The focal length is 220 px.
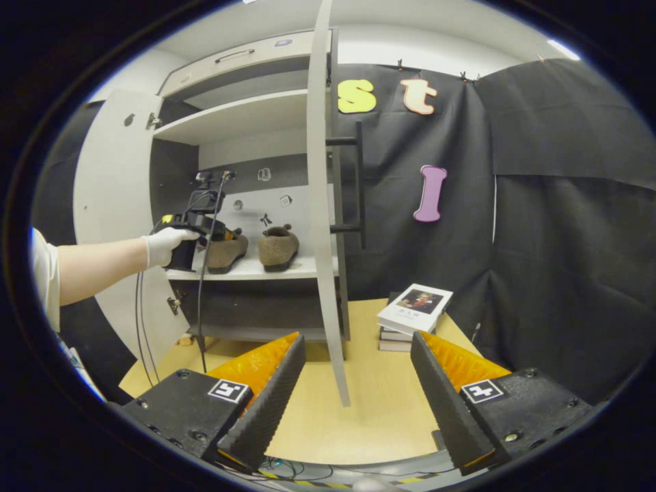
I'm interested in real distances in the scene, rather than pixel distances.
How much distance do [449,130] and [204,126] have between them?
0.999m

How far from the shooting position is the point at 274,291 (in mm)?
773

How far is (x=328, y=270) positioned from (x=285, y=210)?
1.922 feet

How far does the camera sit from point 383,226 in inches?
36.85

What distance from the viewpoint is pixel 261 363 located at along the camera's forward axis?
0.102 m

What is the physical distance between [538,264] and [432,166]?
0.685 m

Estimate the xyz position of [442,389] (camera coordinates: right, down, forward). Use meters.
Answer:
(0.050, 0.076, 0.070)

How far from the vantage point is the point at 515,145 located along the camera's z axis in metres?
0.575

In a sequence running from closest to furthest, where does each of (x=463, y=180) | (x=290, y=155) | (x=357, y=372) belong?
(x=357, y=372)
(x=290, y=155)
(x=463, y=180)

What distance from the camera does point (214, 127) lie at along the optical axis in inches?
19.24

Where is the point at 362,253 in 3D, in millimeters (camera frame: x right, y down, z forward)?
(154, 37, 971)

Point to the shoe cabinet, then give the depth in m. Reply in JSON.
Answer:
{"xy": [246, 117], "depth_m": 0.469}

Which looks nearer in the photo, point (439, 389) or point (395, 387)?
point (439, 389)

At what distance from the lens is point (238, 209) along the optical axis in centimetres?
73.3

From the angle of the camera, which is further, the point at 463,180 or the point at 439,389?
the point at 463,180

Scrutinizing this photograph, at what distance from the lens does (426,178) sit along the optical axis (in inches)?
33.85

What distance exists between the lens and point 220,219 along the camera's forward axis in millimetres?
736

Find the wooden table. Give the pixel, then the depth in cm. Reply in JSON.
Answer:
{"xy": [369, 410], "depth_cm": 38.3}

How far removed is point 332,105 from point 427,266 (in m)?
0.882
